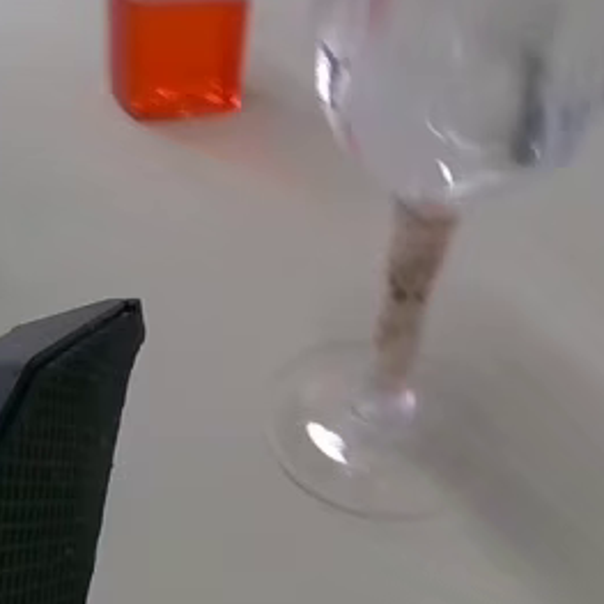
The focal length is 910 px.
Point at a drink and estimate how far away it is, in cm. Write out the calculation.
Pixel: (177, 24)
Edges: (113, 48), (242, 48)
Size in pixels = 242 - 113 = 129 px
Real size ≈ 5.4 cm
Depth = focal length × real size / size in pixels = 910 × 5.4 / 129 = 38.1 cm
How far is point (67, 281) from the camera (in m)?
0.296
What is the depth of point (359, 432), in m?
0.261
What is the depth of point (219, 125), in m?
0.403
